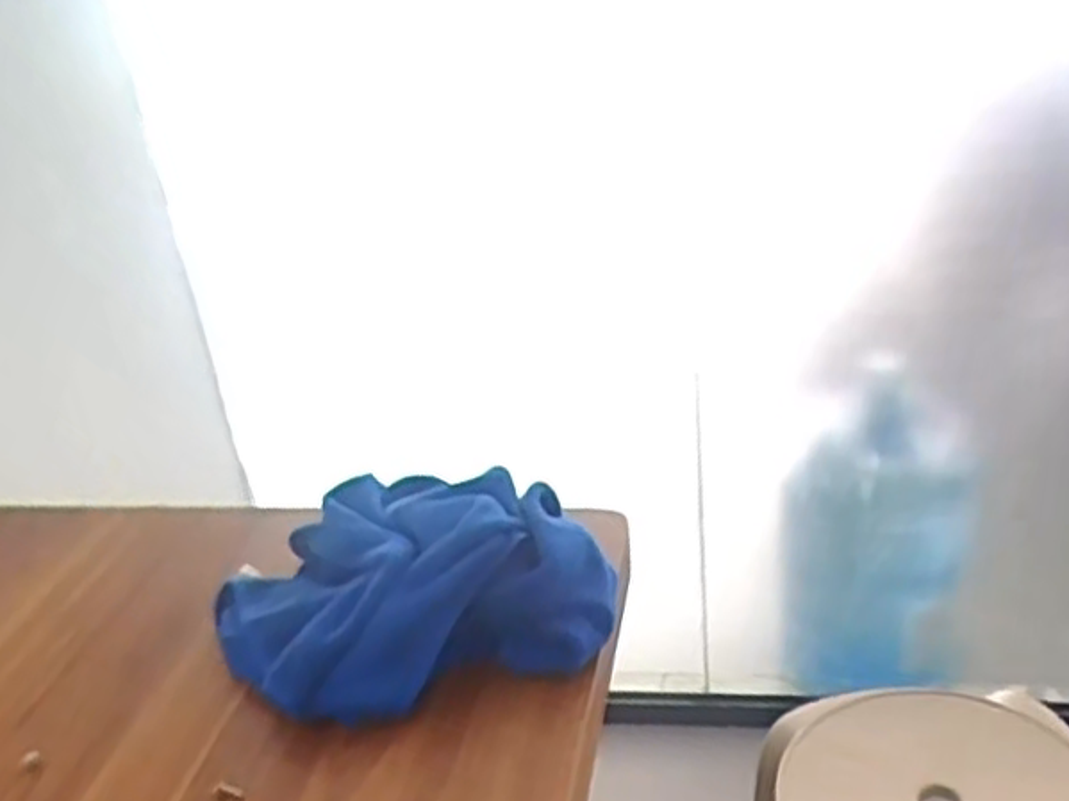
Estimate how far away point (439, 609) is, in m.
0.553
